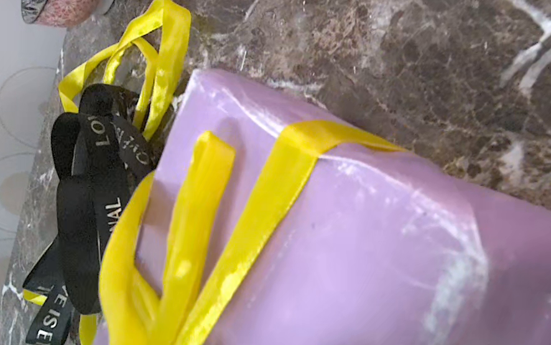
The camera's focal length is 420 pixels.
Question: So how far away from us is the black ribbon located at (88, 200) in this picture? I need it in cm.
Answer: 37.0 cm

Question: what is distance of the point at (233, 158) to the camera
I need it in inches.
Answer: 5.3 in

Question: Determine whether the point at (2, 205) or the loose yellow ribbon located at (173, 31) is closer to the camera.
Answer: the loose yellow ribbon located at (173, 31)

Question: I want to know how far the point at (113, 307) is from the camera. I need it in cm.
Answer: 14.8 cm

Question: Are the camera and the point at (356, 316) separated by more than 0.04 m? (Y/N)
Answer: Y

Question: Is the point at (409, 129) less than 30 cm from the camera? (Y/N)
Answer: Y

